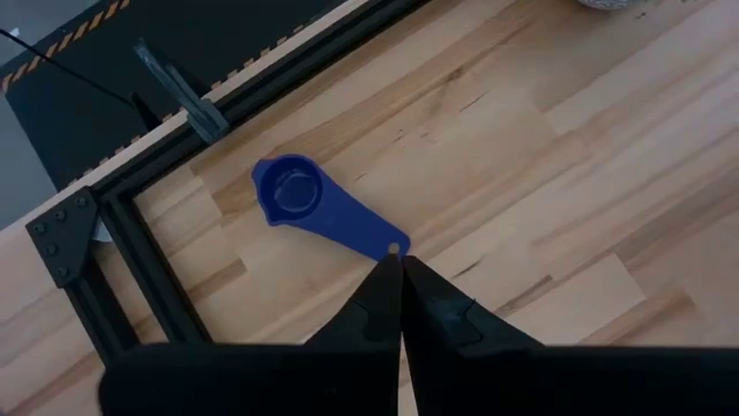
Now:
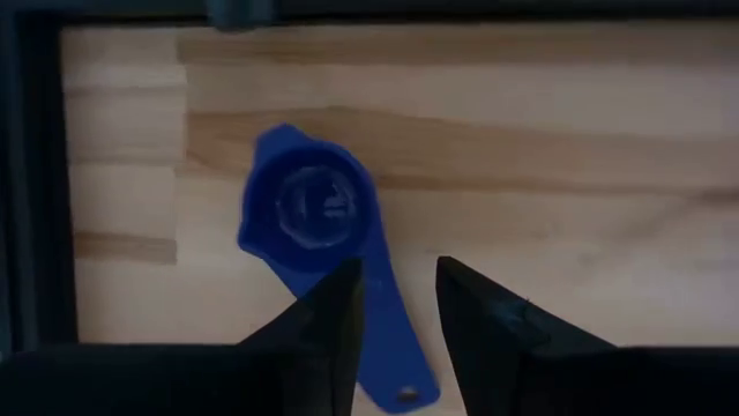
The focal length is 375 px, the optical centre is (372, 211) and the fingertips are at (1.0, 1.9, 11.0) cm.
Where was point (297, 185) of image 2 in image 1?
[281, 187]
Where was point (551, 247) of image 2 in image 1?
[407, 140]
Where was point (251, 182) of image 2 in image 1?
[259, 194]
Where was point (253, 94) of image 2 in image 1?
[237, 166]
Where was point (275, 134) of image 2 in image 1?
[257, 166]
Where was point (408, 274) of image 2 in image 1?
[358, 188]
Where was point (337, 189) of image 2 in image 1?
[300, 177]
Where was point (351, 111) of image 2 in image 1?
[285, 143]
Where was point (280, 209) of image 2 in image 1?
[280, 202]
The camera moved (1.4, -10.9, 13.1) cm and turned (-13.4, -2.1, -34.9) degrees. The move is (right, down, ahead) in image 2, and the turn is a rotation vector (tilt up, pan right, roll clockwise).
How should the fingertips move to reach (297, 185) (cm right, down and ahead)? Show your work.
Same point in image 1: (281, 187)
Lens distortion: small
Corrected for the turn = (281, 187) rotated by (13.4, 2.1, 34.9) degrees = (348, 55)
Disparity in y = 55 - 185 = -130 px
Pixels from centre = 55 - 211 = -156 px
Depth = (focal length × move down - pixels from centre × move ahead) / disparity = (375 × (-10.9) - (-156) × 13.1) / (-130) = (-4087.5 - (-2043.6)) / (-130) = -2043.9 / (-130) = 15.7 cm
Right of the camera = (x - centre x) × depth / focal length = (297 - 372) × 15.7 / 375 = -3.1 cm
Down from the camera = (y - centre y) × depth / focal length = (185 - 211) × 15.7 / 375 = -1.1 cm
From the fingertips = (right, down, depth) - fingertips = (-3.1, -1.1, 15.7) - (1.0, 1.9, 11.0) = (-4.1, -3.0, 4.7) cm
Would the fingertips close on that exact spot? no
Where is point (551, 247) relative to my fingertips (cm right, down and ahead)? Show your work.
Same point in image 1: (407, 140)
Lens distortion: small
Corrected for the turn = (407, 140) rotated by (13.4, 2.1, 34.9) degrees = (487, 89)
Disparity in y = 89 - 247 = -158 px
Pixels from centre = 89 - 211 = -122 px
Depth = (focal length × move down - pixels from centre × move ahead) / disparity = (375 × (-10.9) - (-122) × 13.1) / (-158) = (-4087.5 - (-1598.2)) / (-158) = -2489.3 / (-158) = 15.8 cm
Right of the camera = (x - centre x) × depth / focal length = (551 - 372) × 15.8 / 375 = 7.5 cm
Down from the camera = (y - centre y) × depth / focal length = (247 - 211) × 15.8 / 375 = 1.5 cm
From the fingertips = (right, down, depth) - fingertips = (7.5, 1.5, 15.8) - (1.0, 1.9, 11.0) = (6.5, -0.4, 4.8) cm
Would the fingertips close on that exact spot? no
